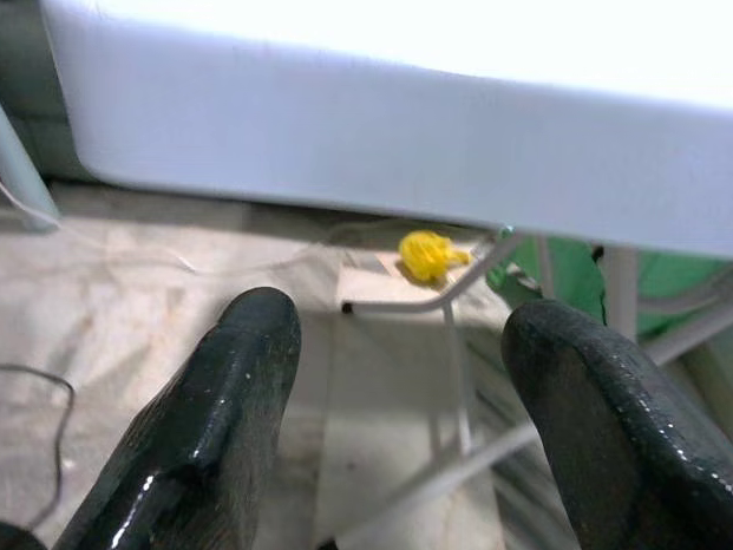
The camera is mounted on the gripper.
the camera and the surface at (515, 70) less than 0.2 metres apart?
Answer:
Yes
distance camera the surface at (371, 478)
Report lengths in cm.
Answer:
79.0 centimetres
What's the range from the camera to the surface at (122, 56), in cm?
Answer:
11.3 centimetres
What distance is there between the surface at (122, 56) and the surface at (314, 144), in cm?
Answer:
4.9 centimetres
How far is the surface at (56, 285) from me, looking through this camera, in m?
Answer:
1.021 metres
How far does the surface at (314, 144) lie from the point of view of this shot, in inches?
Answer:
4.9 inches
